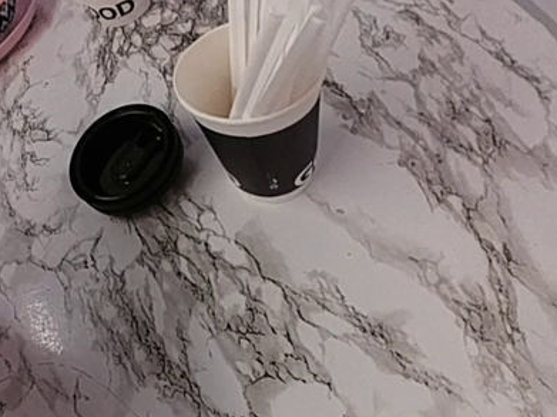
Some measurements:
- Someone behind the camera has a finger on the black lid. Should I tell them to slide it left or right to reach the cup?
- Right.
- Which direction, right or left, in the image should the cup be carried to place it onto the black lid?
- Left.
